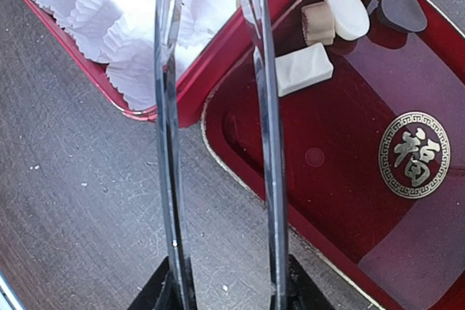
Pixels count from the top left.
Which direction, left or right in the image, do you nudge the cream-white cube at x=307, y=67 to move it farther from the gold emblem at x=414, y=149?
Left.
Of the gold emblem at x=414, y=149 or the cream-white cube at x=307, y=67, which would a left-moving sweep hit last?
The cream-white cube.
